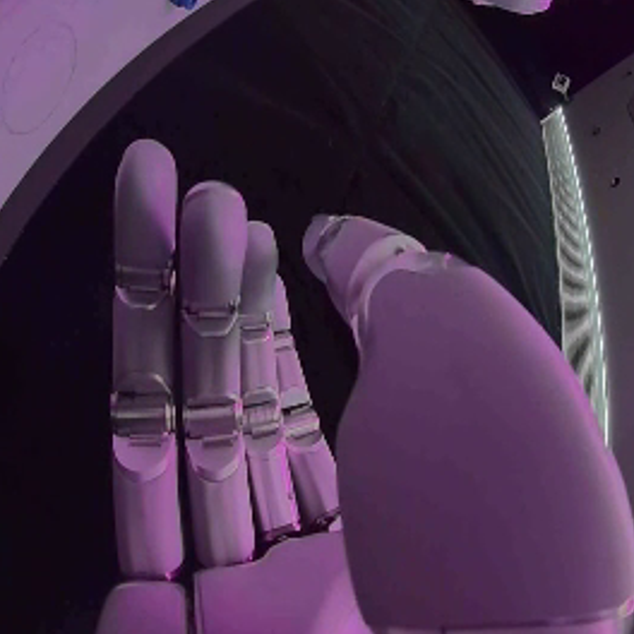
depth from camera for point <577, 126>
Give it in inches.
70 in from the camera.
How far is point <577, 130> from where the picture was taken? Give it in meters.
Depth: 1.76 m.
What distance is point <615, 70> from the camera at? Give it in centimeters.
About 149 cm from the camera.
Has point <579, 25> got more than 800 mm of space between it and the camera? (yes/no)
yes
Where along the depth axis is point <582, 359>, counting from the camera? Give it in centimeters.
110 cm.
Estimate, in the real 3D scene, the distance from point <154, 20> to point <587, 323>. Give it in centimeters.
Looks like 172 cm.
